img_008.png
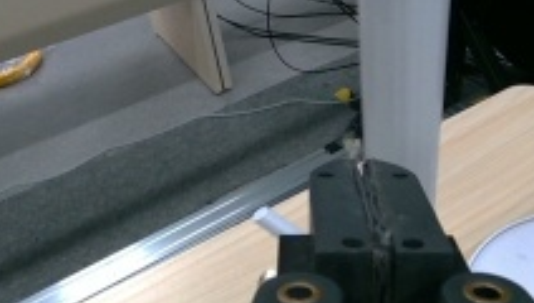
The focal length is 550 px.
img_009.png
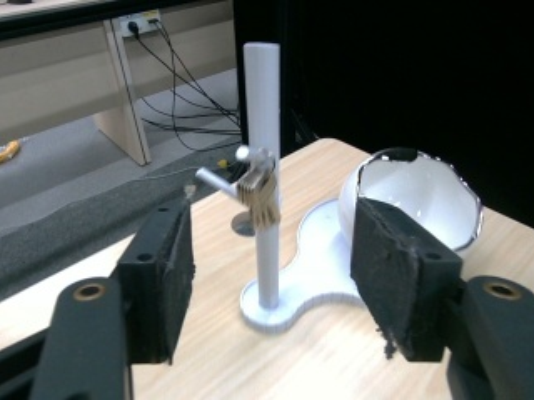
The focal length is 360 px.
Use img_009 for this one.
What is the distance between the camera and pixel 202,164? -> It's about 1.71 meters away.
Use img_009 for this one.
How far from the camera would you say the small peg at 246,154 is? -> Close to 0.22 meters.
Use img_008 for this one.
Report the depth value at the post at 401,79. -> About 0.13 meters from the camera.
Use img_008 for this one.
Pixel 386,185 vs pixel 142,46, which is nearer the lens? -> Pixel 386,185 is nearer the lens.
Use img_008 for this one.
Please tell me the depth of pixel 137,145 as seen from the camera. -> It's about 1.57 meters away.
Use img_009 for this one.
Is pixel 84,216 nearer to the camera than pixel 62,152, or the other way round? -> The closer one is pixel 84,216.
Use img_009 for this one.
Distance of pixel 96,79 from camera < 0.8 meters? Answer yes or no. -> no
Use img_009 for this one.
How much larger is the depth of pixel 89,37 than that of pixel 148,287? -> My estimate is 1.19 meters.
